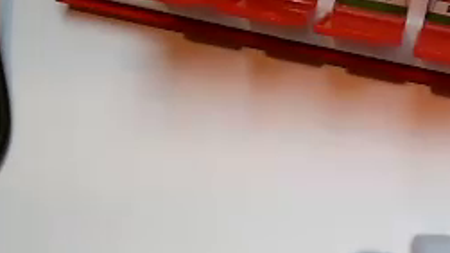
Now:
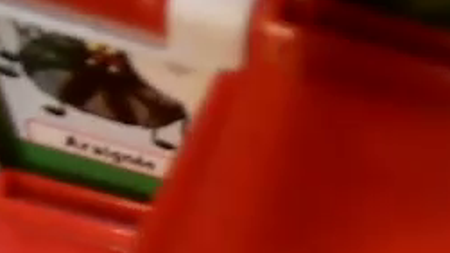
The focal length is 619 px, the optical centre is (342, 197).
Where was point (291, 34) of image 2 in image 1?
out of view
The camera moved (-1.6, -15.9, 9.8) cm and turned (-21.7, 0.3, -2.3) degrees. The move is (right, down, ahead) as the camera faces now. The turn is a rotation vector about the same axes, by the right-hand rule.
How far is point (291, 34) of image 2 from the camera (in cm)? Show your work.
In image 1: out of view, so can't triangulate
Depth by eye: about 4.8 cm
